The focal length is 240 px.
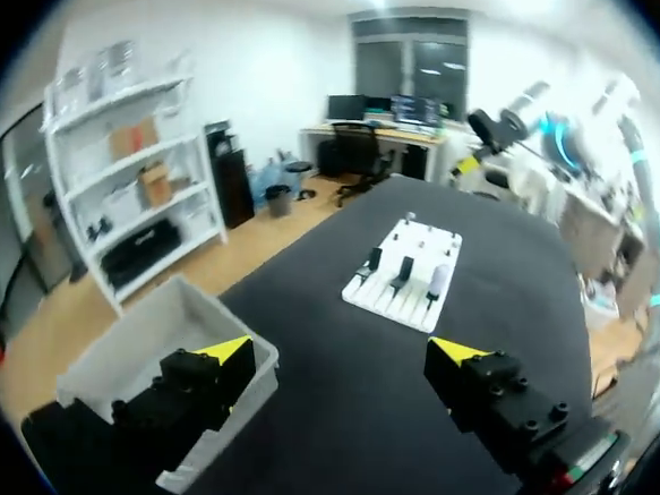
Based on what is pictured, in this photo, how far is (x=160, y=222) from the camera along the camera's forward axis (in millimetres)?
1625

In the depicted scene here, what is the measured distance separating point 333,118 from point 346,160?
1.068m

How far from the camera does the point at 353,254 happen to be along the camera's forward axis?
1.571 ft

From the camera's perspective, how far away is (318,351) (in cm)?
29.8

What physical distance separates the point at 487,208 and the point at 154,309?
893 mm

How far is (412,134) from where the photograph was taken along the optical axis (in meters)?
2.164

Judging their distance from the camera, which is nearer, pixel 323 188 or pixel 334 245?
pixel 334 245

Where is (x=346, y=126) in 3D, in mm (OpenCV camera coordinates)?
(145, -1097, 1958)

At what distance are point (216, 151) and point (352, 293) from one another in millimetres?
2004

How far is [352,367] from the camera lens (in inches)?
10.82

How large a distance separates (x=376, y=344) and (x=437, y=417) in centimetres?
13.2

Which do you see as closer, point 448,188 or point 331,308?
point 331,308

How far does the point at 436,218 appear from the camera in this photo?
59.5 cm

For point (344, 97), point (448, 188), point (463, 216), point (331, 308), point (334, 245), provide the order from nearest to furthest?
point (331, 308)
point (334, 245)
point (463, 216)
point (448, 188)
point (344, 97)

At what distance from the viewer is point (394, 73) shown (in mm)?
2492

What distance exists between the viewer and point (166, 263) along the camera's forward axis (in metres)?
1.562

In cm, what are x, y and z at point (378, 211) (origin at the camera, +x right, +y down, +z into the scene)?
(13.2, -9.9, 63.6)

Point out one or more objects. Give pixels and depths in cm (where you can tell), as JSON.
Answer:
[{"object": "grey box", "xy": [137, 356]}, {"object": "board", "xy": [406, 275], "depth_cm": 38.3}]
